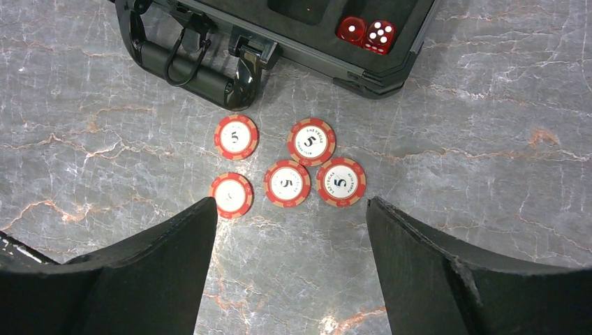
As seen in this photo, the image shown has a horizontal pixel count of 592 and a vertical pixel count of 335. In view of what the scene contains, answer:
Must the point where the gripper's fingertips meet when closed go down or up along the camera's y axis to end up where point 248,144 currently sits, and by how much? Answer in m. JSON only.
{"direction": "up", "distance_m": 0.038}

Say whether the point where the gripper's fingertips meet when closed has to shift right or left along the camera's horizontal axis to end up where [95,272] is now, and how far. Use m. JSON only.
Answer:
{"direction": "left", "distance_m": 0.038}

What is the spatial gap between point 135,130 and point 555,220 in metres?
0.353

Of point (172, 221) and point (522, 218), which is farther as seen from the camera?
point (522, 218)

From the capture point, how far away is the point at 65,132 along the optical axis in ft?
0.973

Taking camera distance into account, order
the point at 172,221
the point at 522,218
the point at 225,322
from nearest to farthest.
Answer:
the point at 172,221 < the point at 522,218 < the point at 225,322

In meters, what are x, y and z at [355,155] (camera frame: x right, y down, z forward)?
(0.050, -0.010, 0.245)

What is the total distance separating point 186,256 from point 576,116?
27.7cm

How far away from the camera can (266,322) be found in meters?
0.253

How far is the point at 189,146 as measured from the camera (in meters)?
0.272

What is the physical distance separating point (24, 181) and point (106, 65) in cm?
14.5

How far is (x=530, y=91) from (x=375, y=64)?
0.129 m

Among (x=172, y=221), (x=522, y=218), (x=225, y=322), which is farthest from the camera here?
(x=225, y=322)

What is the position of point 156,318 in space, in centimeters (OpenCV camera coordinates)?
(-3.9, 4.2, 8.3)

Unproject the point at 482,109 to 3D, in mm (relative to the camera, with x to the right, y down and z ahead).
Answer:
(144, -45, 230)

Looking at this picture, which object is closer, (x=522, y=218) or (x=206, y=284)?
(x=522, y=218)

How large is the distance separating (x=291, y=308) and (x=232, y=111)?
0.173m

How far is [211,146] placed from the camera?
10.55 inches

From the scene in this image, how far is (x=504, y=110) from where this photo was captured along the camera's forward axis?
0.745 feet

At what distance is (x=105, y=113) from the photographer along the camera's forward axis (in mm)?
289

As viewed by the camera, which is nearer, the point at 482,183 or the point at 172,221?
the point at 172,221

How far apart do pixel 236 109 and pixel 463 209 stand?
0.197 metres

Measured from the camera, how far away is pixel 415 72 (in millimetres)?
240

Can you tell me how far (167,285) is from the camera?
91 millimetres

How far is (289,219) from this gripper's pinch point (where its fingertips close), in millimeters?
107

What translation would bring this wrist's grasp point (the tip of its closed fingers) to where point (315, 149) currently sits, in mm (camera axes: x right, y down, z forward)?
(19, -33, 100)

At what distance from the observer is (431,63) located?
238 millimetres
